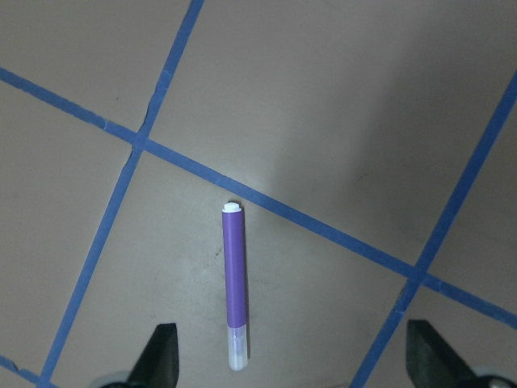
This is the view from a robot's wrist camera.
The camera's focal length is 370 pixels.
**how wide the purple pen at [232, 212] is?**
1.6 cm or so.

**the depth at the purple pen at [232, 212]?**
Around 28.8 cm.

